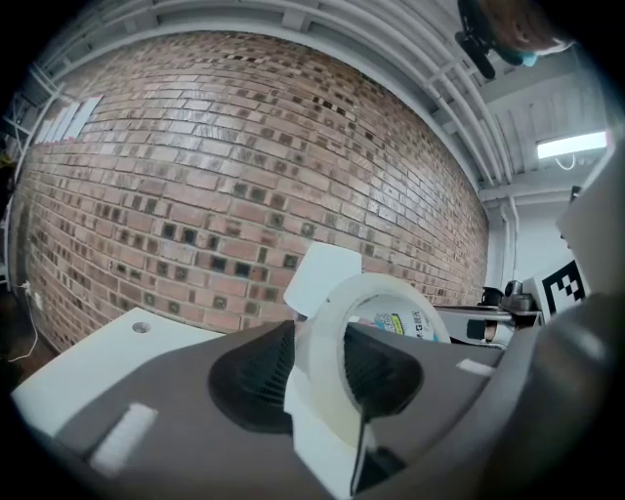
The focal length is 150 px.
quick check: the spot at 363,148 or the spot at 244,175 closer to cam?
The spot at 244,175
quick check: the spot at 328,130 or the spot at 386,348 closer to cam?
The spot at 386,348
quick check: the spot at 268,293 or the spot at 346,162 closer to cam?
The spot at 268,293
